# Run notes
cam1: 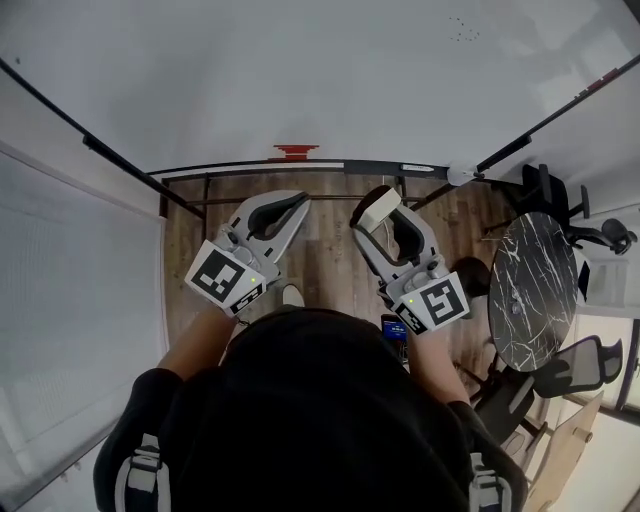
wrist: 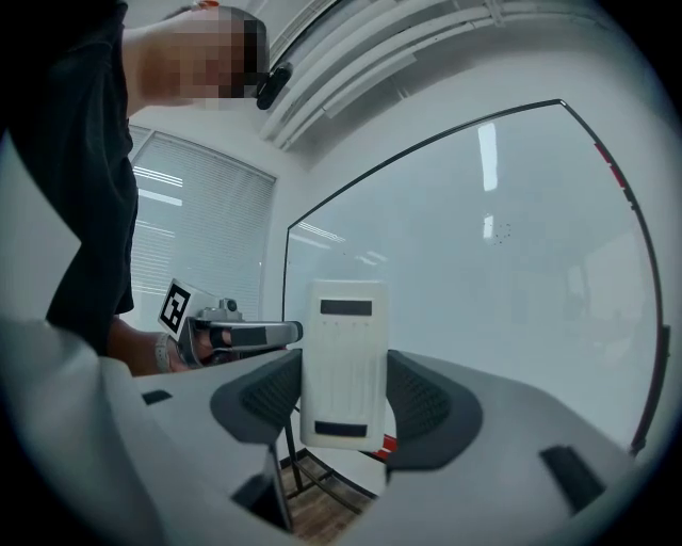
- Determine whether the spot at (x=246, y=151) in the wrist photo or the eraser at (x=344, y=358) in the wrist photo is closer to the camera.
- The nearer to the camera, of the spot at (x=246, y=151) in the wrist photo and the eraser at (x=344, y=358) in the wrist photo, is the eraser at (x=344, y=358) in the wrist photo.
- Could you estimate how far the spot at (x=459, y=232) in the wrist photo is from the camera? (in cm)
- The z-distance from the camera to the spot at (x=459, y=232) in the wrist photo is 29.4 cm.
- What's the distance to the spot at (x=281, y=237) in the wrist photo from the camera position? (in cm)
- The depth of the spot at (x=281, y=237) in the wrist photo is 123.6 cm.
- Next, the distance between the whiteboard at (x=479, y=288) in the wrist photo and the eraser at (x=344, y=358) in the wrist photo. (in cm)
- The eraser at (x=344, y=358) in the wrist photo lies at a distance from the whiteboard at (x=479, y=288) in the wrist photo of about 31.2 cm.
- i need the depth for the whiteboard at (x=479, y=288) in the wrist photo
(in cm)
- Seen from the camera, the whiteboard at (x=479, y=288) in the wrist photo lies at a depth of 25.3 cm.
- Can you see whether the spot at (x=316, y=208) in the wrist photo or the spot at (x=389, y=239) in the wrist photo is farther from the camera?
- Of the spot at (x=316, y=208) in the wrist photo and the spot at (x=389, y=239) in the wrist photo, the more remote from the camera is the spot at (x=316, y=208) in the wrist photo.
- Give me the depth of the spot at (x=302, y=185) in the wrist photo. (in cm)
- Measured from the camera, the spot at (x=302, y=185) in the wrist photo is 145.3 cm away.
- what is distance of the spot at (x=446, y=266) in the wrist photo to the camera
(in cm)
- The camera's distance to the spot at (x=446, y=266) in the wrist photo comes out to 30.6 cm.
